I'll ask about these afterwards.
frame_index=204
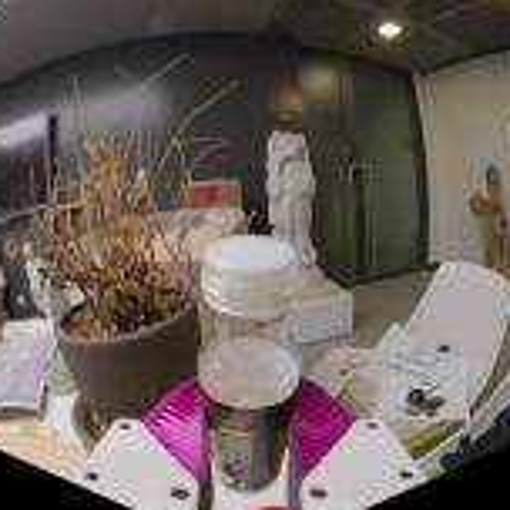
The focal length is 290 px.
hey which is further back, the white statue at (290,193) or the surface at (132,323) The white statue at (290,193)
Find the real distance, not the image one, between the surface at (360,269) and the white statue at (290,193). 1.52 metres
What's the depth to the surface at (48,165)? 1.95 metres
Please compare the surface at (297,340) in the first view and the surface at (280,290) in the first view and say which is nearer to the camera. The surface at (280,290) in the first view
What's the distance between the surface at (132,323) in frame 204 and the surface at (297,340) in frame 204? 1.84 metres
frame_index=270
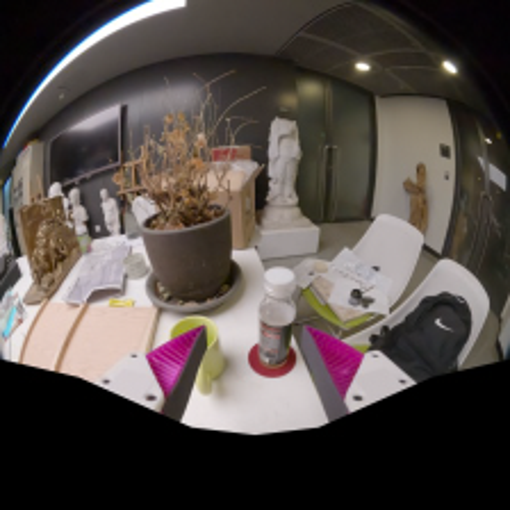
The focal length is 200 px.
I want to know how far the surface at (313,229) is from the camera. 2.15 metres
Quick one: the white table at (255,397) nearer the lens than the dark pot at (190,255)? Yes
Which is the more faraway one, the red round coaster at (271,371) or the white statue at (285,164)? The white statue
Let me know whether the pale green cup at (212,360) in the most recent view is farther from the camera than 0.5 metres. No
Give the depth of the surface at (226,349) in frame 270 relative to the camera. 0.36 metres
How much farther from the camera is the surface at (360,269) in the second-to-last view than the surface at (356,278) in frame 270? 2.15 metres
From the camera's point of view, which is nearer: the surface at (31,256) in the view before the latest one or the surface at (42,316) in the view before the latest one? The surface at (31,256) in the view before the latest one
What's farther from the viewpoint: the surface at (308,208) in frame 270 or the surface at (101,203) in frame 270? The surface at (308,208) in frame 270
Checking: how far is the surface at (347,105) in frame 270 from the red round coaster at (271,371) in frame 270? 3.64 metres
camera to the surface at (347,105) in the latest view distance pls 2.31 metres
